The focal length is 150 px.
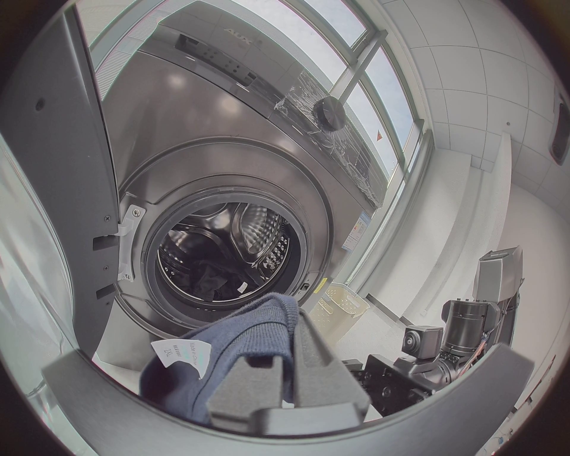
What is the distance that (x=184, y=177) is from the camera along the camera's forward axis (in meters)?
0.18

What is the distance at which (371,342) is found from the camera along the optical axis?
3.425 feet

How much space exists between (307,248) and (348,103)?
55.61 inches

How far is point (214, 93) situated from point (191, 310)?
15.70 inches

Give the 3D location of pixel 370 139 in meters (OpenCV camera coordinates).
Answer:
(0.886, -0.912, 1.352)

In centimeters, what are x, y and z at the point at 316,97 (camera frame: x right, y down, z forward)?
(5.0, -20.6, 19.9)

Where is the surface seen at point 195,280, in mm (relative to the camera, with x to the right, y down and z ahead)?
(-237, 142, 361)

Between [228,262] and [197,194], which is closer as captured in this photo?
[197,194]

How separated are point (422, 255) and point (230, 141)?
248.6cm

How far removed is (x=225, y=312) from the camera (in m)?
0.35

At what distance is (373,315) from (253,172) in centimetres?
214.8

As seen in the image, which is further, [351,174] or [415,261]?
[415,261]

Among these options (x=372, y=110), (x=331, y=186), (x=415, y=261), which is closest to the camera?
(x=331, y=186)

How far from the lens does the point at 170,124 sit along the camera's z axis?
137 millimetres

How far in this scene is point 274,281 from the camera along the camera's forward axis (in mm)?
403

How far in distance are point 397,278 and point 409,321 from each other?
0.76 meters

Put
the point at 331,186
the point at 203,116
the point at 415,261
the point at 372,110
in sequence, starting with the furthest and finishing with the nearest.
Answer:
the point at 415,261
the point at 372,110
the point at 331,186
the point at 203,116

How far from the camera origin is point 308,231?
1.032 ft

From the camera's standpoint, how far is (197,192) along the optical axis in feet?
0.62

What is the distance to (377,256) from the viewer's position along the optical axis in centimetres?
189.5

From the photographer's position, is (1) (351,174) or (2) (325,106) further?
(1) (351,174)

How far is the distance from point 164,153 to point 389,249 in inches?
97.00

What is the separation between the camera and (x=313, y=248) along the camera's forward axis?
0.34 m
